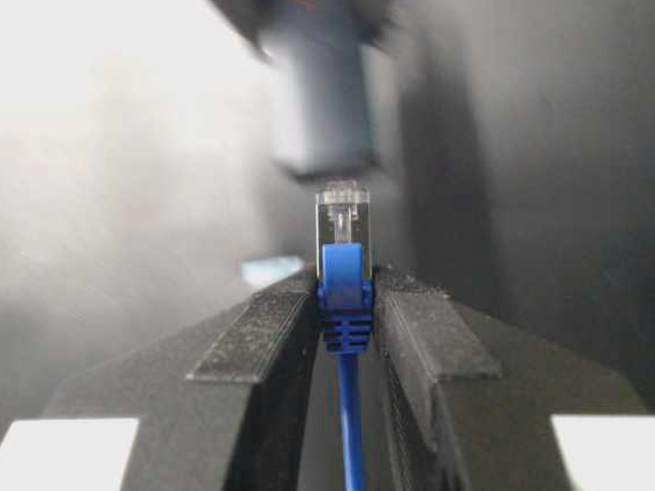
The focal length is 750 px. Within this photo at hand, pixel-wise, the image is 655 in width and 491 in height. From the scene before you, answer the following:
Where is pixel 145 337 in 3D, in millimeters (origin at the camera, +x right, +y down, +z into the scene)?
(-53, 27, 219)

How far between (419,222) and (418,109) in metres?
0.04

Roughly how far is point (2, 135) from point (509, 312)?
0.560 feet

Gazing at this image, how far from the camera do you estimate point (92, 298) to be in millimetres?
225

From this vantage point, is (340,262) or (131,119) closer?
(340,262)

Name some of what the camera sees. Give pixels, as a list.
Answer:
- clear plug (343, 215)

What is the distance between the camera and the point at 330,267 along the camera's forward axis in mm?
153

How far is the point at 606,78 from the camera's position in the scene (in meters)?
0.23

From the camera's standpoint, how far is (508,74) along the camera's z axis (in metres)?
0.23

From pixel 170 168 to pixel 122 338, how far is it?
0.180ft

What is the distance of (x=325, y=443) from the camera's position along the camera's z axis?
0.20 meters

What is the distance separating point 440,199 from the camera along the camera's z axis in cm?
22.1

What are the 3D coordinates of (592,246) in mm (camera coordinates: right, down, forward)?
(75, 0, 211)

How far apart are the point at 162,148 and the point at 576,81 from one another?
0.425 feet

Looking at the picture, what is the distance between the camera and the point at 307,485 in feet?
0.66

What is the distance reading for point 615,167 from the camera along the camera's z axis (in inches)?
8.56

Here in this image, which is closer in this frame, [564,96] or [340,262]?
[340,262]
